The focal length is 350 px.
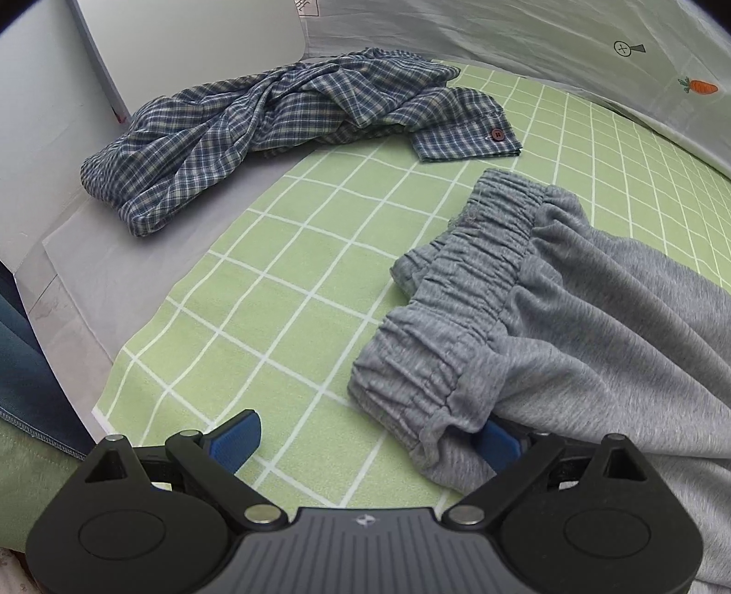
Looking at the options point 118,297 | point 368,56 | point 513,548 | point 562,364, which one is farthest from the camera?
point 368,56

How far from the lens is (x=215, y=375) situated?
0.173 meters

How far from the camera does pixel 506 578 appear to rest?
0.037 metres

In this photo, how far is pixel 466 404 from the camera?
0.124m

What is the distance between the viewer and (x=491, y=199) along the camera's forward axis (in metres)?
0.181

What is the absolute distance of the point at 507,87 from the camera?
383 mm

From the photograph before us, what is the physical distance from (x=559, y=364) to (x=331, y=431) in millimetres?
107

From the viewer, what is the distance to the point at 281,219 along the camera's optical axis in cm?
24.2

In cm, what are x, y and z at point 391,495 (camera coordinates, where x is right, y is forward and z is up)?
(1.2, 13.1, -8.6)

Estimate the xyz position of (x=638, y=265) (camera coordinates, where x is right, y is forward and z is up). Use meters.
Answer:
(0.161, 0.156, 0.024)

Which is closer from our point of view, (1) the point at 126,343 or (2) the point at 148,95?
(1) the point at 126,343

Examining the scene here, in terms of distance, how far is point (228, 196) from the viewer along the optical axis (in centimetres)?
26.9

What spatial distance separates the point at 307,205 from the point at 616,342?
219 mm

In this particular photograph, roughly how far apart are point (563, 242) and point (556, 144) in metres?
0.214

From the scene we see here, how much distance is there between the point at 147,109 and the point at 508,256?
33.1 centimetres

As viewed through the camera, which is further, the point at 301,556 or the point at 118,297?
the point at 118,297

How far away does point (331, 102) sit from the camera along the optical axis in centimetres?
26.4

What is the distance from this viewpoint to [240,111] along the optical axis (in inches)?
10.62

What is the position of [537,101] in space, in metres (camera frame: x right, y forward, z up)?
(0.226, 0.363, 0.267)

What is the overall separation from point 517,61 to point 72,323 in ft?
2.157

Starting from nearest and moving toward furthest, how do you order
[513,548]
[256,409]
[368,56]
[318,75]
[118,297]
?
[513,548], [256,409], [118,297], [318,75], [368,56]

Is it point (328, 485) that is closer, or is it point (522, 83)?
point (328, 485)

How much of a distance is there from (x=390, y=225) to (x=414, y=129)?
11.7cm
